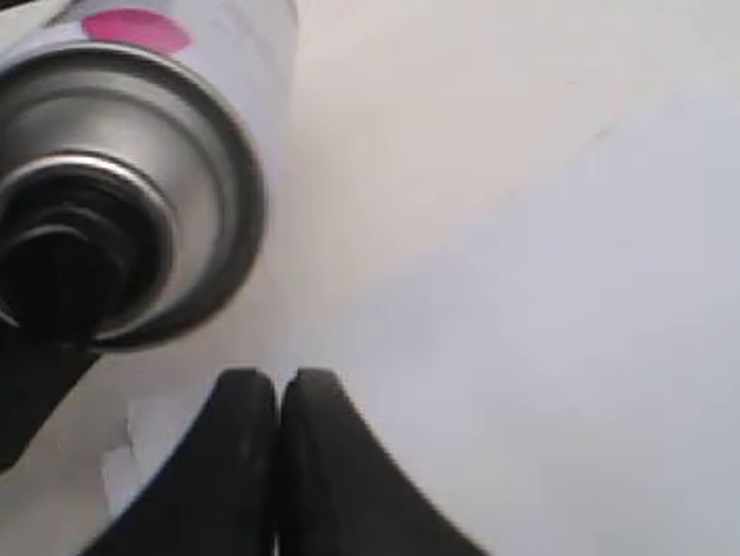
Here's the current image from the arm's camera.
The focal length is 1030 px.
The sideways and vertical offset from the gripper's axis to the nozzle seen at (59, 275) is 0.03 meters left and 0.01 meters up.
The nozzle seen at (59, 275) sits 0.16 meters from the camera.
